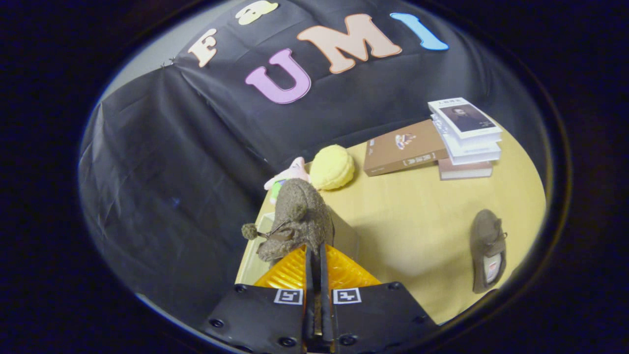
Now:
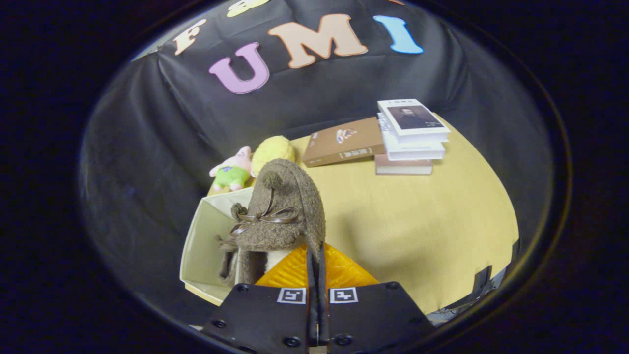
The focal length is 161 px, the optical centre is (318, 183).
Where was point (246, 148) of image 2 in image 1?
[300, 160]
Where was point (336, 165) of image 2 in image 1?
[400, 173]
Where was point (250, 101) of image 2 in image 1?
[297, 110]
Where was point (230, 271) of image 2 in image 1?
hidden
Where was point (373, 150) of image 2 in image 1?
[437, 155]
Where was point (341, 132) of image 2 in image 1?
[399, 137]
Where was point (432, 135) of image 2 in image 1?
[488, 136]
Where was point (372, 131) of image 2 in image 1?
[431, 134]
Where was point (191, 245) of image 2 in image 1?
[251, 263]
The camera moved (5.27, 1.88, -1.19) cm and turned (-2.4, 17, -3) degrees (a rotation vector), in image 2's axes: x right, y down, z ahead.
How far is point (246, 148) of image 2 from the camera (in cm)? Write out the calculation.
In image 1: (300, 160)
Lens distortion: too large to triangulate
Estimated depth ≈ 69.4 cm
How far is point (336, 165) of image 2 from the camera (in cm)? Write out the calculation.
In image 1: (400, 173)
Lens distortion: too large to triangulate
Estimated depth ≈ 51.0 cm
